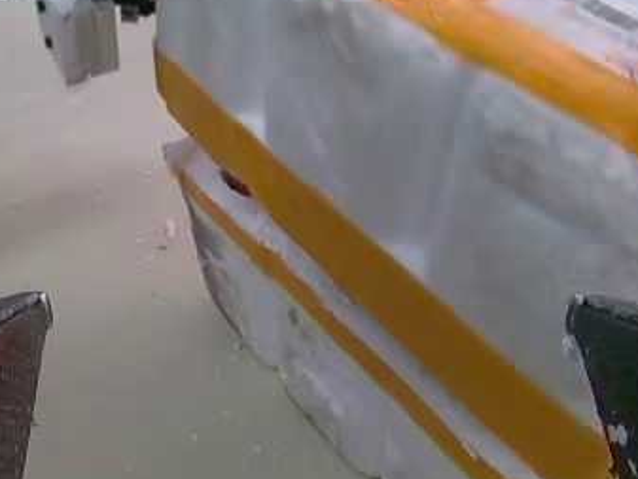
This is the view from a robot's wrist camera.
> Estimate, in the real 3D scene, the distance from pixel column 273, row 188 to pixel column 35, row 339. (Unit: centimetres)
I'd say 19.7 cm.
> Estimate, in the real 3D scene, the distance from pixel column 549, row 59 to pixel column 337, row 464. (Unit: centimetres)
I'd say 23.4 cm.
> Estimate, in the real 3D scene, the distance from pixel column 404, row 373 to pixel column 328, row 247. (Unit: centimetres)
I'd say 5.1 cm.
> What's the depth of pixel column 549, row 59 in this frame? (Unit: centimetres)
Around 17.5 cm.
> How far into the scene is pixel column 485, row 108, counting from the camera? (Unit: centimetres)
The depth is 17.8 cm.
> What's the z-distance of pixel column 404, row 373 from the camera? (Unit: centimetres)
Roughly 26.4 cm from the viewpoint.
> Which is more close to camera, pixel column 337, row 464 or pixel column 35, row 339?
It's pixel column 35, row 339.
